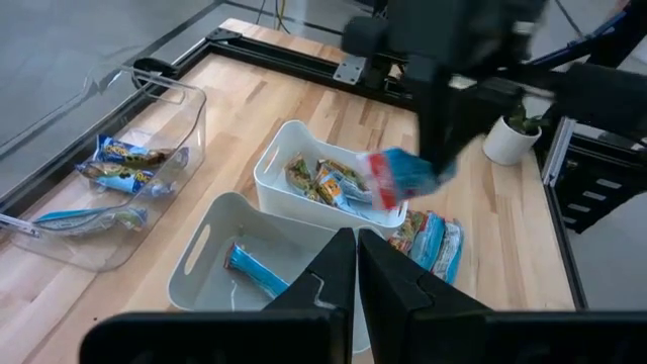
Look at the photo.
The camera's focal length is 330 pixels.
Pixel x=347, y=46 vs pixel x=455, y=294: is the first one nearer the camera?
Nope
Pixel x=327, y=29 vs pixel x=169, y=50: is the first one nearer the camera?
Nope
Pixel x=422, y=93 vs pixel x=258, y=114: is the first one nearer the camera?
Yep
